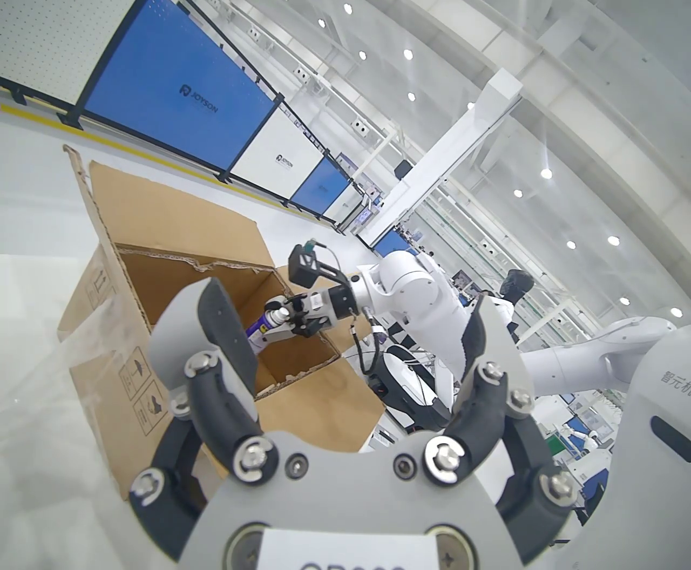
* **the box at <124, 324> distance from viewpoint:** 241 mm
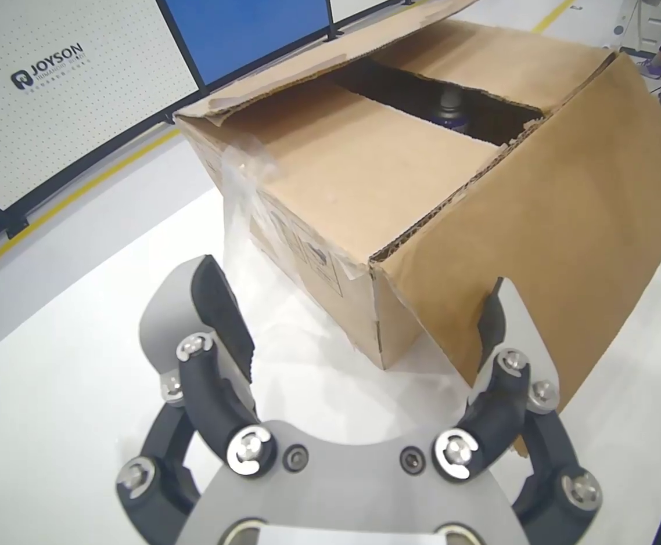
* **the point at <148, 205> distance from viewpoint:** 1522 mm
